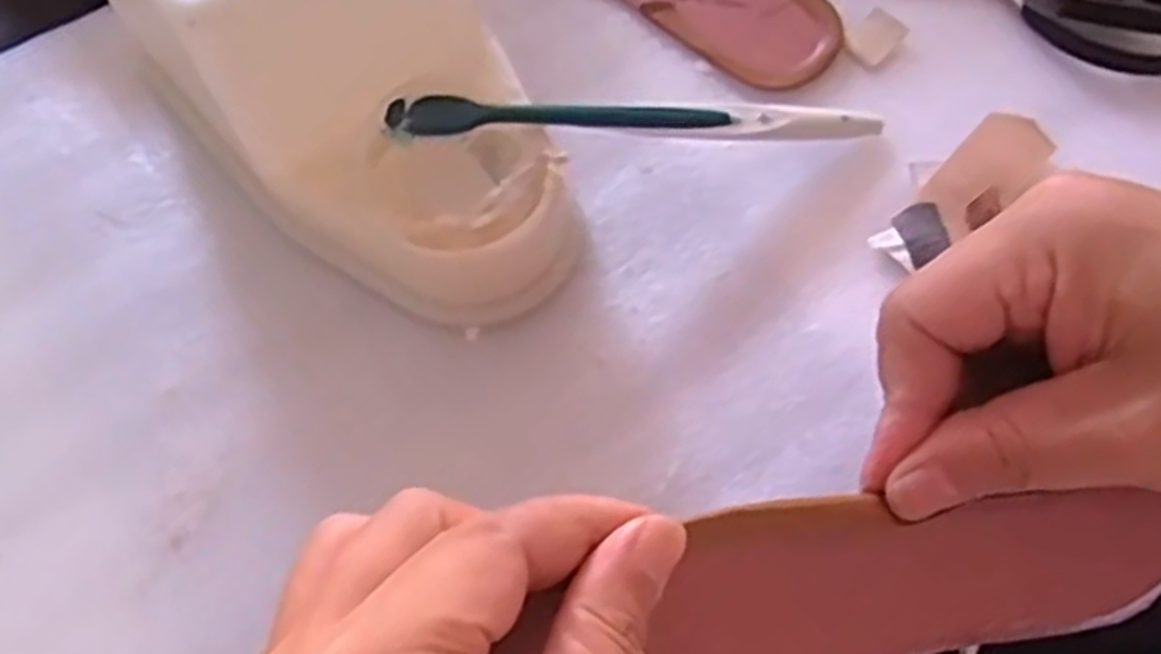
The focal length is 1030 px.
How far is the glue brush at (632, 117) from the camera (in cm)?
37.3
